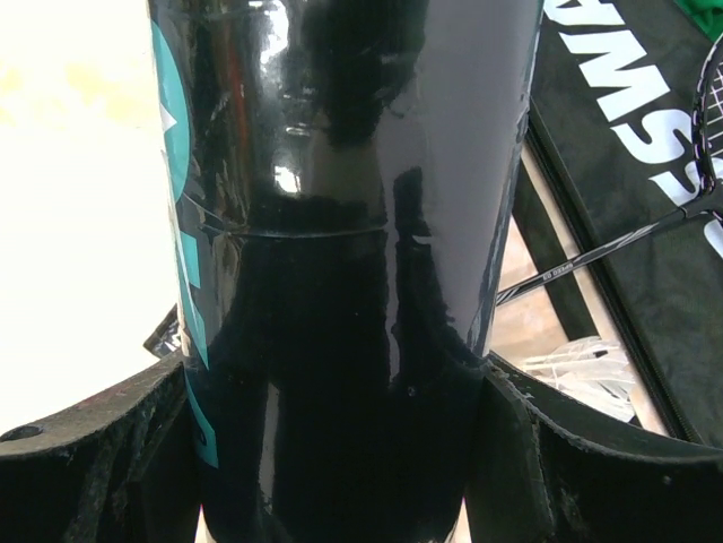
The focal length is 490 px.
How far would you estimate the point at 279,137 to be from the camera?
6.3 cm

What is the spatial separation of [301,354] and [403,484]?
0.03 metres

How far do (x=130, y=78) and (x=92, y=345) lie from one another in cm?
16.0

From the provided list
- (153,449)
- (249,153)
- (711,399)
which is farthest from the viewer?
(711,399)

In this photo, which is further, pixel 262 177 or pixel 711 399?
pixel 711 399

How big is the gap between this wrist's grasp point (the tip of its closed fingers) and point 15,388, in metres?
0.21

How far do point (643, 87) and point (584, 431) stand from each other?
13.15 inches

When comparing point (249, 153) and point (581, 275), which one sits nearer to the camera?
point (249, 153)

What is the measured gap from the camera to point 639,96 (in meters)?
0.33

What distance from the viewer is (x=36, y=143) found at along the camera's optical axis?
10.93 inches

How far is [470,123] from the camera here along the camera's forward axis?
67 millimetres

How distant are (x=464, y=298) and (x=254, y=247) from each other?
34 millimetres

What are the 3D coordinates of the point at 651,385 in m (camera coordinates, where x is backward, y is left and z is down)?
(-0.300, -0.177, 0.069)

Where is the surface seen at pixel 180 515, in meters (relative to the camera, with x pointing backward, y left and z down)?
(-0.105, 0.040, 0.053)

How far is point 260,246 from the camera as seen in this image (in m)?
0.07

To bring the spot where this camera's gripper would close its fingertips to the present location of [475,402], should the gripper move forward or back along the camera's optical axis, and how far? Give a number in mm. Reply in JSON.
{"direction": "back", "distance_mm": 50}

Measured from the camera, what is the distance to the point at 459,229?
0.07m

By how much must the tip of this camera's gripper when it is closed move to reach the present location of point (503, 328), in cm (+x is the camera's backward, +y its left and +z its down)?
(-14.9, -9.3, 1.3)

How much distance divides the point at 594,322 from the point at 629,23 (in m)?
0.21

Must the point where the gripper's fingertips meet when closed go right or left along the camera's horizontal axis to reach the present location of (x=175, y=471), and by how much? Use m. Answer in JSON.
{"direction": "left", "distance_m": 0.033}

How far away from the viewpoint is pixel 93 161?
28.1cm

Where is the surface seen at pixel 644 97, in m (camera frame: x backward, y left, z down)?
(-0.332, -0.191, -0.117)

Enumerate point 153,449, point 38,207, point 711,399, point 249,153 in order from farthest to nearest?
point 711,399, point 38,207, point 153,449, point 249,153

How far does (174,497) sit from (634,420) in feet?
0.95

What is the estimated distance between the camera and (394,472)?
8.4cm

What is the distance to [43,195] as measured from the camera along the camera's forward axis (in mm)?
273
